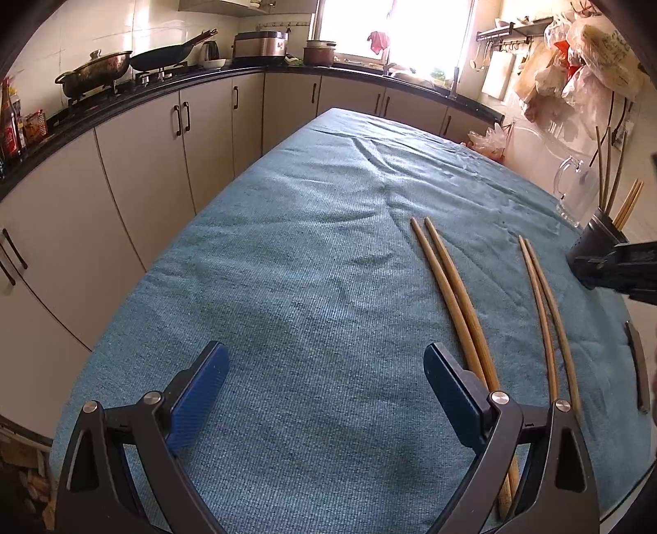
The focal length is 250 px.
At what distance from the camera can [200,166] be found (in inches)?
38.48

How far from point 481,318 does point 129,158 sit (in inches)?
36.65

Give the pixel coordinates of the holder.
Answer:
[595, 242]

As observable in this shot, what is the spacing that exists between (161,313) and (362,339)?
11.4 centimetres

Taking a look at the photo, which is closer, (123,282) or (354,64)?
(123,282)

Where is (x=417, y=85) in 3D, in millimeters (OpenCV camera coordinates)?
(539, -1113, 1112)

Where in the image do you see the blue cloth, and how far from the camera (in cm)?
(308, 246), 17.2 cm

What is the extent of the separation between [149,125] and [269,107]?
938mm

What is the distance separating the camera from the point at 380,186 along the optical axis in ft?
0.816

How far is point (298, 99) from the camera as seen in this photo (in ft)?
4.071

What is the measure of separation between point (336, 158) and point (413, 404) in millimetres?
273

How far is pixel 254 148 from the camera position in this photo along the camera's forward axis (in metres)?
1.449

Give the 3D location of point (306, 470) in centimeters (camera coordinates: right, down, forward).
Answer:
(-0.8, 8.4, 8.3)

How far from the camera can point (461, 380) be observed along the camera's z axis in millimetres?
77

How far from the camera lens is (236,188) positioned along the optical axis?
0.681ft

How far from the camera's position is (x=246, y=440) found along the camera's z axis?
0.290ft

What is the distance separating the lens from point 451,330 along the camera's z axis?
14.4 centimetres

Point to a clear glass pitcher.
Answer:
(575, 192)

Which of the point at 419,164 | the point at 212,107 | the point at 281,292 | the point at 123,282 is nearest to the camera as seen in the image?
the point at 281,292

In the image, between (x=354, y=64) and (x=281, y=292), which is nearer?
(x=281, y=292)
